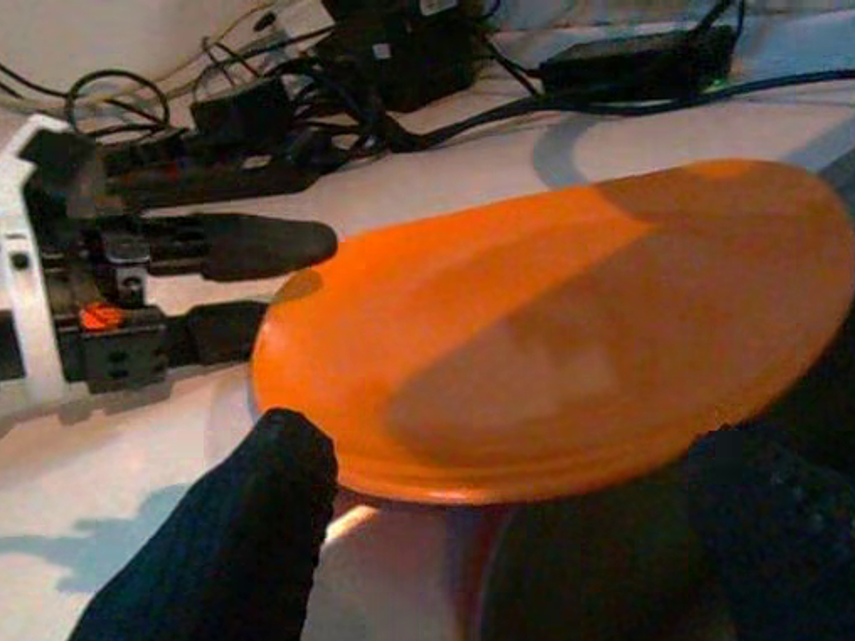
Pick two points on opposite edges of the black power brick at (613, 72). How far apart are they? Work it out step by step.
Physical span ~ 13.5 cm
Edge pixels: (541, 81), (730, 58)
Apparent span = sqrt((730 - 541)**2 + (81 - 58)**2) = 190 px
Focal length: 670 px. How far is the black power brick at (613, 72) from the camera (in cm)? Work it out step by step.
Depth = focal length * physical span / apparent span = 670 * 13.5 / 190 = 47.6 cm
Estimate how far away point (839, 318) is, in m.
0.191
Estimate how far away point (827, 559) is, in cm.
6.9
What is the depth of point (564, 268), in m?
0.267
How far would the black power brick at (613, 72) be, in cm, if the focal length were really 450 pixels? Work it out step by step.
Depth = focal length * physical span / apparent span = 450 * 13.5 / 190 = 32.0 cm
